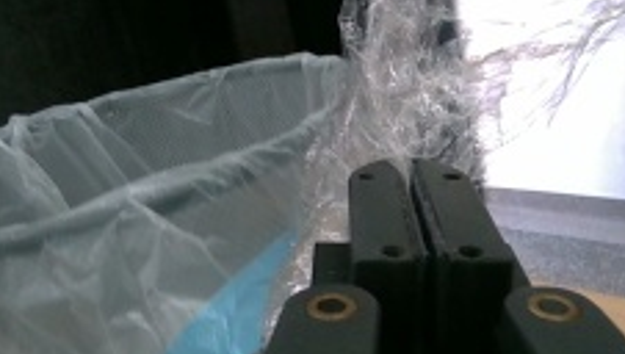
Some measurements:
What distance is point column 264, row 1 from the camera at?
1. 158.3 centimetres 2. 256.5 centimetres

1.

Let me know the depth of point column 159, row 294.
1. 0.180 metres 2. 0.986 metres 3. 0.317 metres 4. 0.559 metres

1.

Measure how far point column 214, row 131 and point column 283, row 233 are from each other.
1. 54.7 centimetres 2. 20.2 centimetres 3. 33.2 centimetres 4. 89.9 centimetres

2.

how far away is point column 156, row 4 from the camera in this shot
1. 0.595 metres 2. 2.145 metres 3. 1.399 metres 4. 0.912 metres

3.

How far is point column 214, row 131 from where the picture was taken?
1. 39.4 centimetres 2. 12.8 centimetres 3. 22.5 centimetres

1.

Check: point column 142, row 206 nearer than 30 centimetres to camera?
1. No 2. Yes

2.

